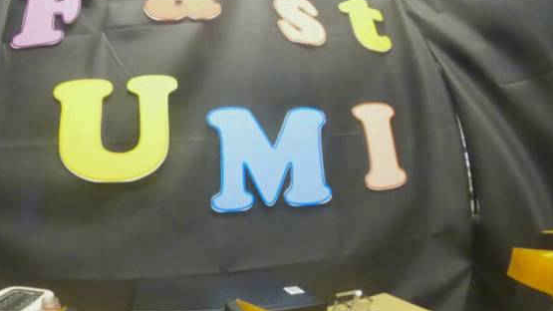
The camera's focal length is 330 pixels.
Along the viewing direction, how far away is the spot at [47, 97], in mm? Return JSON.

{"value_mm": 728}

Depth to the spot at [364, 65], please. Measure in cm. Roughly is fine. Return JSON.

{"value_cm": 117}

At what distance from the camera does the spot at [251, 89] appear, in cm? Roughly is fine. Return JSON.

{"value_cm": 97}

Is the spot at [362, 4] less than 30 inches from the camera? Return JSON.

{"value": false}

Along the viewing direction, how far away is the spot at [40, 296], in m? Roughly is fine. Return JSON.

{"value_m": 0.48}

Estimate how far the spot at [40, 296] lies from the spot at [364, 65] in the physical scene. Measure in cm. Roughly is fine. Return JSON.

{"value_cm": 131}

